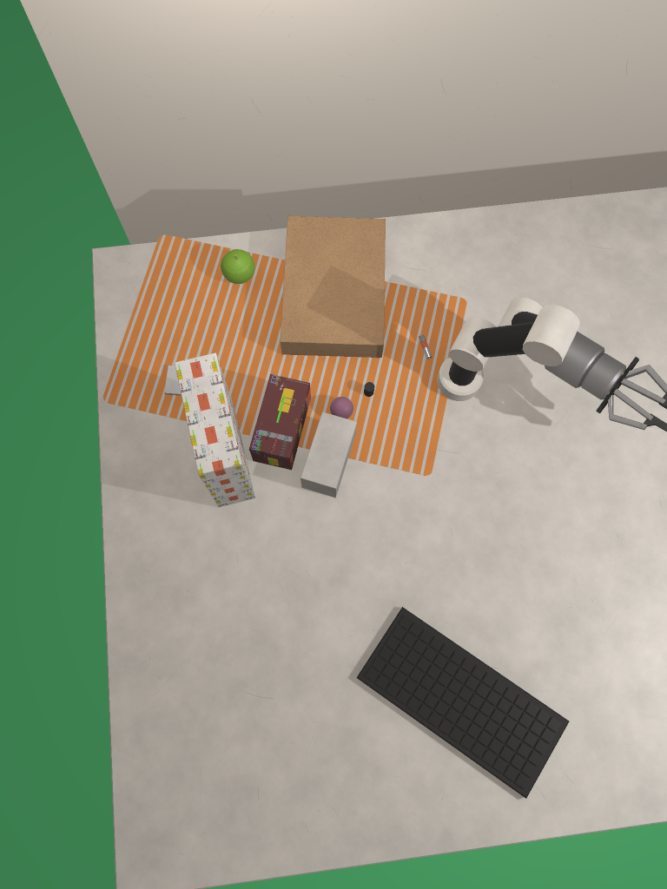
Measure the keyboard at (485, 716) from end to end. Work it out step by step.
True size ≈ 29.9 cm
Edges: (379, 644), (547, 759)
Size in the image = √((547 − 379)² + (759 − 644)²) = 204 px
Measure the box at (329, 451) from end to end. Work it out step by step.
True size ≈ 12.7 cm
Edges: (317, 491), (340, 416)
Size in the image = √((340 − 317)² + (491 − 416)²) = 78 px
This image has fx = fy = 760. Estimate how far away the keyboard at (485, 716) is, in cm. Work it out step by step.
Distance = focal length × true size / size in the image = 760 × 29.9 / 204 = 111.4 cm
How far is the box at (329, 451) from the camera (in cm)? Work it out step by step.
Distance = focal length × true size / size in the image = 760 × 12.7 / 78 = 123.7 cm
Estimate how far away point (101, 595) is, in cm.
204.3
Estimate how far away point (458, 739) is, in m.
1.144
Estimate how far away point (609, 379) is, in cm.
111.3
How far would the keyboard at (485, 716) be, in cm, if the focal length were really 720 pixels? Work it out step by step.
Distance = focal length × true size / size in the image = 720 × 29.9 / 204 = 105.5 cm
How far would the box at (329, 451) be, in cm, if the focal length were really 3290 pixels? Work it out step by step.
Distance = focal length × true size / size in the image = 3290 × 12.7 / 78 = 535.7 cm
